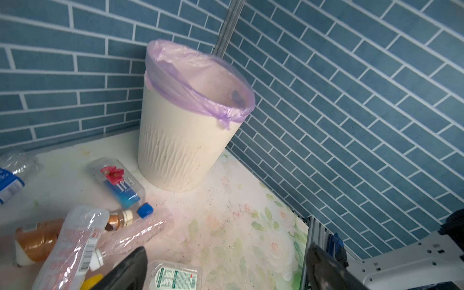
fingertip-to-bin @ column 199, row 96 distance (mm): 251
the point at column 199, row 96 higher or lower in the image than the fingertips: higher
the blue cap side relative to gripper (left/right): left
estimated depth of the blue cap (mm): 381
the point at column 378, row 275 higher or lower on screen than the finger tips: lower
